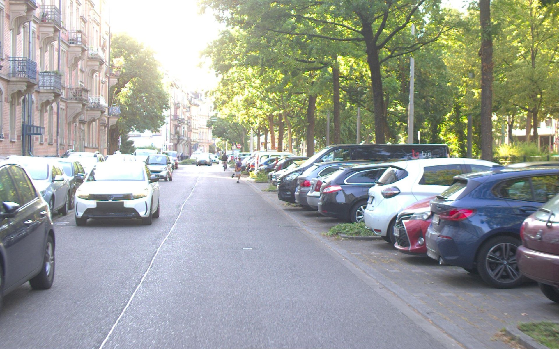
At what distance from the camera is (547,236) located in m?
9.93

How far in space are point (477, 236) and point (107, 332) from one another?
16.5 feet

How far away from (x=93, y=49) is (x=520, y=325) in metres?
60.2

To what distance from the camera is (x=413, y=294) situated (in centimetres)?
1166

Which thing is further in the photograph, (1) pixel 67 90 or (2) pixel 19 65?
(1) pixel 67 90

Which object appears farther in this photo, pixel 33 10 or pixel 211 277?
pixel 33 10

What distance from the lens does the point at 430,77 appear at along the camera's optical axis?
65764 mm

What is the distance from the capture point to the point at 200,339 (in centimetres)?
845

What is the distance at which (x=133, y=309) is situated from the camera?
9.90 metres

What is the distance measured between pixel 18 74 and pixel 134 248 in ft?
104

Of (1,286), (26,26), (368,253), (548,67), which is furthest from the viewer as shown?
(26,26)

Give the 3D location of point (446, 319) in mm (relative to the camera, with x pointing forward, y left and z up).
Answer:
(9823, -1663, -1457)

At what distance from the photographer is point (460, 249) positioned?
12.0 meters

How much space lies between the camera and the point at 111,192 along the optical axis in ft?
71.8

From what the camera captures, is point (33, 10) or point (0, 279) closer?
point (0, 279)

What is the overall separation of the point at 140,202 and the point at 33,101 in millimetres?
31098

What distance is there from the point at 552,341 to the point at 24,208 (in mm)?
4986

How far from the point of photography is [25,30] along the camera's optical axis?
48.3 m

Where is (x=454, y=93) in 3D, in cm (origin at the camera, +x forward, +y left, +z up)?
(6234, -1107, 482)

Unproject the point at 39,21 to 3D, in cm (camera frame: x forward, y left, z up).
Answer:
(4841, 1156, 723)

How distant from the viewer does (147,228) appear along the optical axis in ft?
71.0

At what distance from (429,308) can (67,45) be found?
5306 cm

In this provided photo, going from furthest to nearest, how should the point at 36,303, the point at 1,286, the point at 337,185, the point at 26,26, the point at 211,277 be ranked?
1. the point at 26,26
2. the point at 337,185
3. the point at 211,277
4. the point at 36,303
5. the point at 1,286
